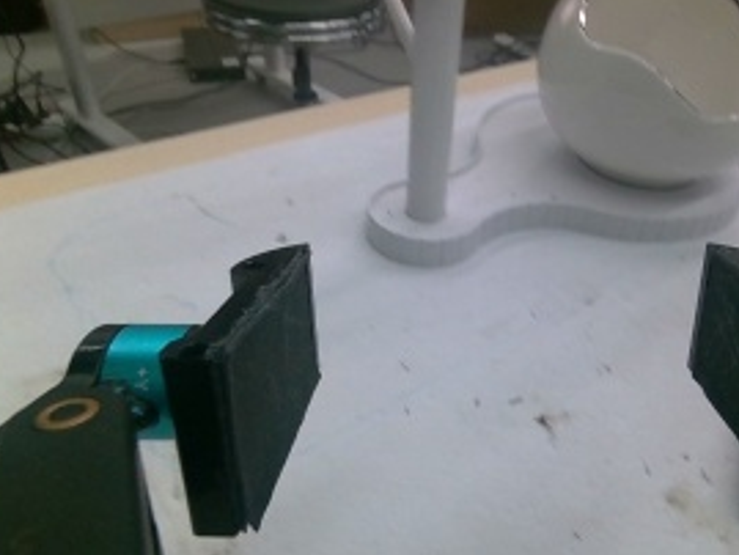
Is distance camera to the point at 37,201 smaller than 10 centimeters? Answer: No.
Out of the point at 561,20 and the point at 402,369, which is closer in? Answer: point at 402,369
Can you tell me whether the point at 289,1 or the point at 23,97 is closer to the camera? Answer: point at 289,1
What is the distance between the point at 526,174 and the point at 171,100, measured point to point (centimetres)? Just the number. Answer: 174.0
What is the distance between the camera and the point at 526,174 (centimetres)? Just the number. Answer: 32.5
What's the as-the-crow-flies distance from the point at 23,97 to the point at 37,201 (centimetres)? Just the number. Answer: 168.5
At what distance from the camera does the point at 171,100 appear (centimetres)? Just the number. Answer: 186.2
